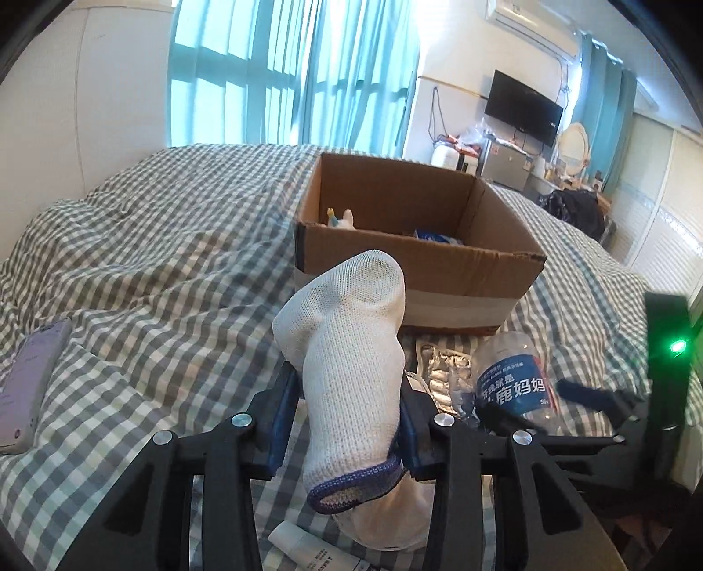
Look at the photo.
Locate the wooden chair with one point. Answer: not in view
Depth reading at the open cardboard box at (422, 251)? Answer: 177 mm
